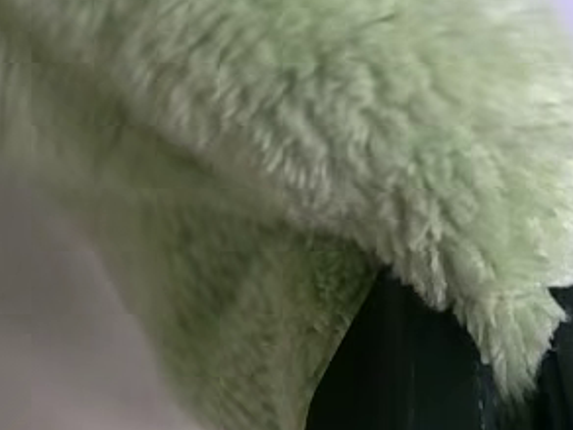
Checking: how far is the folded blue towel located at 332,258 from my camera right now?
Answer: There isn't a folded blue towel in this view.
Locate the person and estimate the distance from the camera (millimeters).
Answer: I can't answer that: there isn't a person in the photo.
